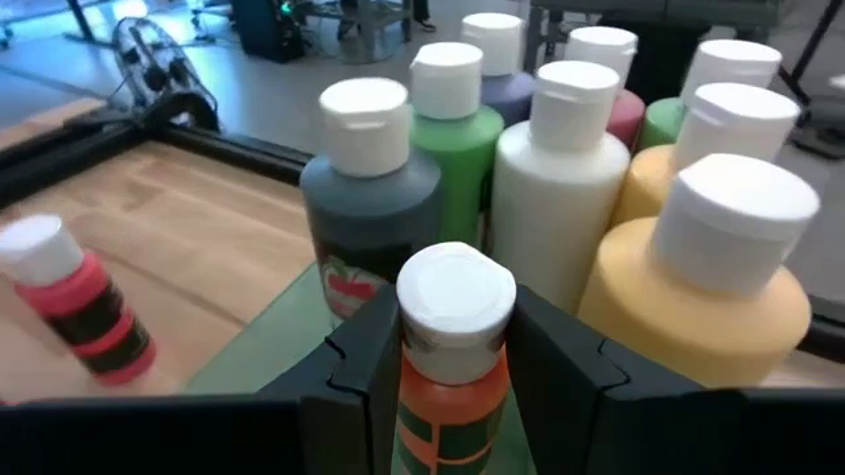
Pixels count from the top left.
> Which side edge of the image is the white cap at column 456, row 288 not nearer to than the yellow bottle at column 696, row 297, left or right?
right
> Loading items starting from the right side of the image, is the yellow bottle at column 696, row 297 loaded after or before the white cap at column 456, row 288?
before
